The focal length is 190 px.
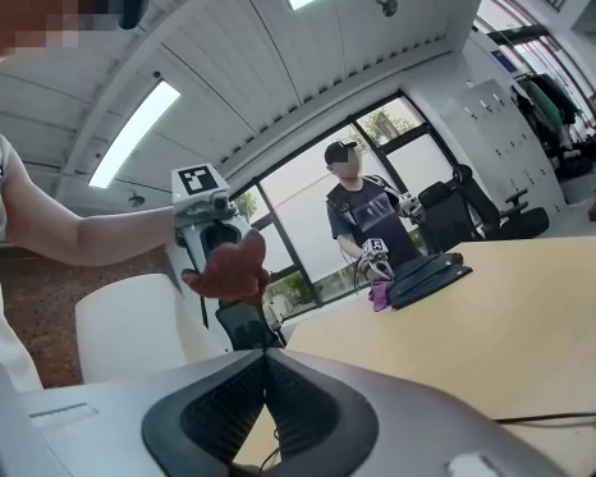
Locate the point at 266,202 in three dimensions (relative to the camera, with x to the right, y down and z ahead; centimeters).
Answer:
(-46.5, -54.8, 289.3)

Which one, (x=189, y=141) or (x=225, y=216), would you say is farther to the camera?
(x=189, y=141)

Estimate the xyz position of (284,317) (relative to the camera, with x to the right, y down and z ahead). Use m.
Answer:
(-0.183, 1.209, 2.809)

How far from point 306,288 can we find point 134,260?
2.695m

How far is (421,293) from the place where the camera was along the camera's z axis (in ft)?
2.051

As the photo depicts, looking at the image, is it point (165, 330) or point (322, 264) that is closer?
point (165, 330)

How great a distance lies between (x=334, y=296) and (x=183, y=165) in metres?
2.761

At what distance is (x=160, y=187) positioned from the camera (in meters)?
2.324

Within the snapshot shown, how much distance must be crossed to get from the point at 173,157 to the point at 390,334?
268.6 centimetres

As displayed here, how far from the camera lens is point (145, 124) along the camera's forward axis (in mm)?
1119

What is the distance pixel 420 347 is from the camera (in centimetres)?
38.4

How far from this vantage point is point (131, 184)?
1.910 metres

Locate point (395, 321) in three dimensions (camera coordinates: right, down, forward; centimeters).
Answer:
(31.8, 25.6, 56.7)

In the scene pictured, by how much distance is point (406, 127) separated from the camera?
8.229 feet

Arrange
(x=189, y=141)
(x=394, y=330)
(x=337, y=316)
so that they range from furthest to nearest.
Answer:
(x=189, y=141) → (x=337, y=316) → (x=394, y=330)

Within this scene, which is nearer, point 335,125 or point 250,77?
point 250,77

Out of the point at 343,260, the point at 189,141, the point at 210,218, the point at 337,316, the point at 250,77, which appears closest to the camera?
the point at 210,218

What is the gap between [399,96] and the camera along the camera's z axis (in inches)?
98.38

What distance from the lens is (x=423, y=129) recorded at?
7.919 feet

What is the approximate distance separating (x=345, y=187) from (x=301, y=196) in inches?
69.55

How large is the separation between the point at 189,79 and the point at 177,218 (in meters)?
1.906

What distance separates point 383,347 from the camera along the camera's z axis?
46.4 cm

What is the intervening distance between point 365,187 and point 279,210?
75.32 inches
